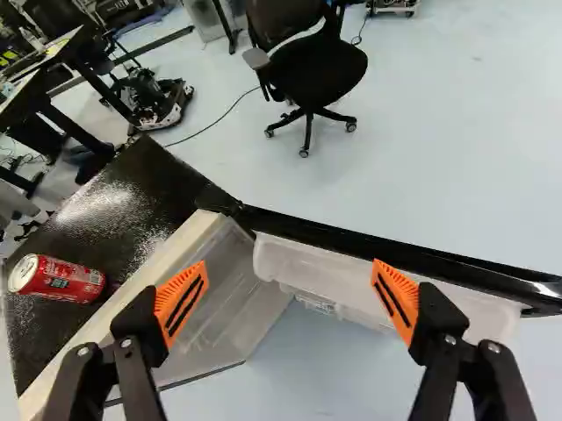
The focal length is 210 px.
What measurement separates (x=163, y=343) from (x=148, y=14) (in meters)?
5.975

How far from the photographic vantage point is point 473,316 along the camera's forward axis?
10.74 inches

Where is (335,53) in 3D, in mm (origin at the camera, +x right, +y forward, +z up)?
(252, 1127, 903)

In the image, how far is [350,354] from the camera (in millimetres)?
883

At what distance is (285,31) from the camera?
112.2 centimetres

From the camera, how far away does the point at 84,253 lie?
40.3cm

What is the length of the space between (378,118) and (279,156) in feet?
2.445

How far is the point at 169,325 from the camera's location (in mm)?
127

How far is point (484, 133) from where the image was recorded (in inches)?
48.40

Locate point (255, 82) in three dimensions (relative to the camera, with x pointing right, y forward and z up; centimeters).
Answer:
(-33.0, 204.7, 134.7)

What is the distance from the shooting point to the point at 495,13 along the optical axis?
5.662 ft

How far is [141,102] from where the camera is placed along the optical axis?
2.003 m

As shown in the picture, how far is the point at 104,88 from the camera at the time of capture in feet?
6.182

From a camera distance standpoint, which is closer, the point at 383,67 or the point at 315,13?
the point at 315,13

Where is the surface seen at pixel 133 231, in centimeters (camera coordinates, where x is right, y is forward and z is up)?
(-29.8, 39.8, -2.5)

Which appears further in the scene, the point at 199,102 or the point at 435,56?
the point at 199,102

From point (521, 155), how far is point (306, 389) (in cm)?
163.4

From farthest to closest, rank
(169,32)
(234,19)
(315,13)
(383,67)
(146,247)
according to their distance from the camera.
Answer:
(169,32), (234,19), (383,67), (315,13), (146,247)

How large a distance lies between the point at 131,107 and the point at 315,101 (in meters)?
2.166

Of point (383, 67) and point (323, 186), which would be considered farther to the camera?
point (383, 67)

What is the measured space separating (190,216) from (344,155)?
122.4cm

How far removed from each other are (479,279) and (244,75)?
8.383ft

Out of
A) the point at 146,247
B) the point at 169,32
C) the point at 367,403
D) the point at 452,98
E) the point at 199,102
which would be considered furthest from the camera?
the point at 169,32
